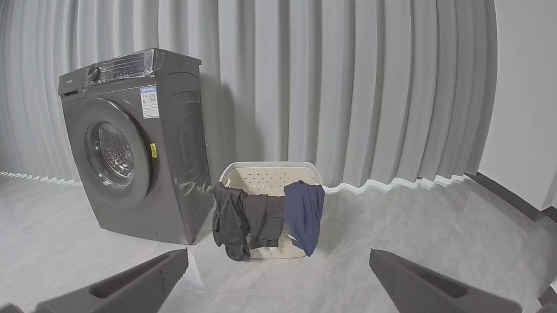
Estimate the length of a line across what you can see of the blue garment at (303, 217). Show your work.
Physical size ≈ 12.1 cm
Edges: (284, 215), (320, 220)
Size in the image = √((320 − 284)² + (220 − 215)²) = 36 px
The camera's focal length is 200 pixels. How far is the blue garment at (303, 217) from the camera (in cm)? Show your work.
Distance = focal length × physical size / size in the image = 200 × 12.1 / 36 = 67.2 cm
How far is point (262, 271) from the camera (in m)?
0.724
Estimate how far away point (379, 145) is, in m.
1.266
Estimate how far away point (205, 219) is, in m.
1.033
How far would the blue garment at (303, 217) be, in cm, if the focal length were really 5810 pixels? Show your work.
Distance = focal length × physical size / size in the image = 5810 × 12.1 / 36 = 1952.8 cm
